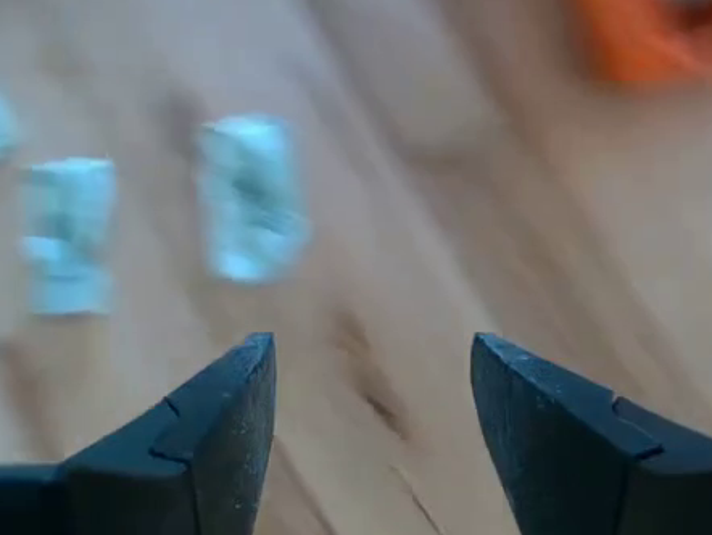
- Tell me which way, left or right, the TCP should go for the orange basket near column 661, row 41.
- That's right.
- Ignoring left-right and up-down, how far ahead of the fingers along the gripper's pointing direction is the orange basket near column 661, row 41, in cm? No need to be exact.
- That'd be 8 cm.
